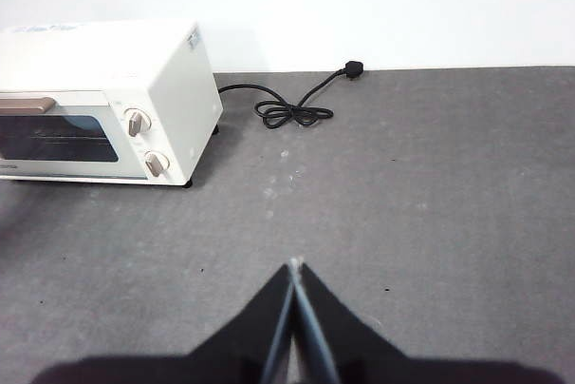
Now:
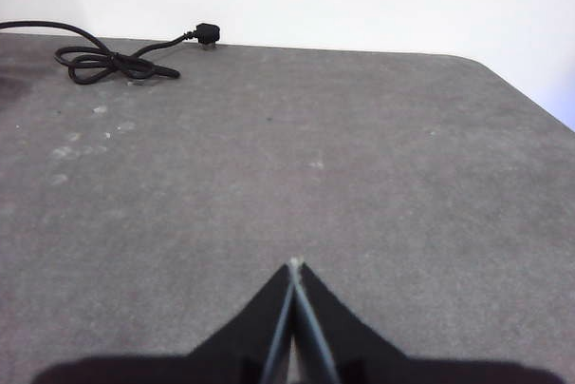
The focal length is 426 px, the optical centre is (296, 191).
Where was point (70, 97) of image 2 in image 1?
[266, 142]
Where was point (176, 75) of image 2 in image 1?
[331, 115]
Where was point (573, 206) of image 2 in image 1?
out of view
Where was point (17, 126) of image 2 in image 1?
[241, 171]
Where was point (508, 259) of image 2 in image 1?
[537, 293]
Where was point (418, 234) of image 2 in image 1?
[480, 269]
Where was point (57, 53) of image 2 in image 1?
[255, 107]
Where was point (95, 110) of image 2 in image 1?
[282, 155]
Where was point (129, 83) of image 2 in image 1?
[300, 125]
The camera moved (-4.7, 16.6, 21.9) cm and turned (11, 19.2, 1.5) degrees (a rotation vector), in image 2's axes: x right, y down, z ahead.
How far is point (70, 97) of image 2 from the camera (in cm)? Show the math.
In image 1: (266, 142)
Lens distortion: small
Without the rotation = (266, 142) rotated by (-11, -19.2, -1.5) degrees = (113, 227)
Shift in y = 227 - 97 = 130 px
Pixels from centre = 227 - 191 = 36 px
Depth = (focal length * move down - pixels from centre * move ahead) / shift = (426 * 16.6 - 36 * 21.9) / 130 = (7071.6 - 788.4) / 130 = 6283.2 / 130 = 48.3 cm
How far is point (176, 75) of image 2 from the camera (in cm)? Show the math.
In image 1: (331, 115)
Lens distortion: small
Without the rotation = (331, 115) rotated by (-11, -19.2, -1.5) degrees = (185, 198)
Shift in y = 198 - 75 = 123 px
Pixels from centre = 198 - 191 = 7 px
Depth = (focal length * move down - pixels from centre * move ahead) / shift = (426 * 16.6 - 7 * 21.9) / 123 = (7071.6 - 153.3) / 123 = 6918.3 / 123 = 56.2 cm
